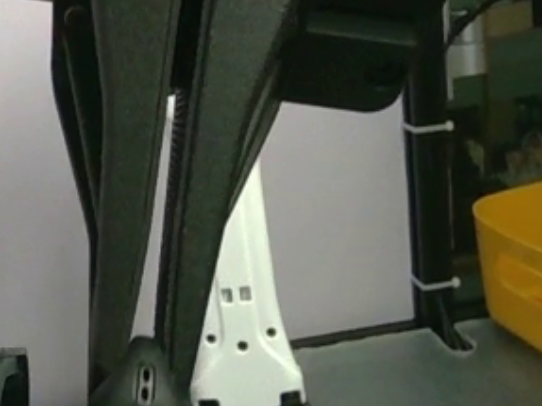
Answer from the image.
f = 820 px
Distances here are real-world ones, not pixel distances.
Operator: Can you measure point 525,144 to point 508,12? A rough figure will do.
Robot: ~235 cm
Operator: What distance separates point 67,376 from point 240,316? A rough figure will do.
Robot: ~38 cm
Operator: If I'm looking through this camera, how far away is point 240,316? A rough figure will do.
Robot: ~48 cm
Operator: Is point 240,299 in excess of 30 cm from the lens? Yes or no?
Robot: yes
Operator: which of point 508,12 and point 525,144 does the camera see from farther away
Robot: point 525,144
Operator: How far back from the lens is point 316,152? A rough figure will do.
Robot: ~81 cm
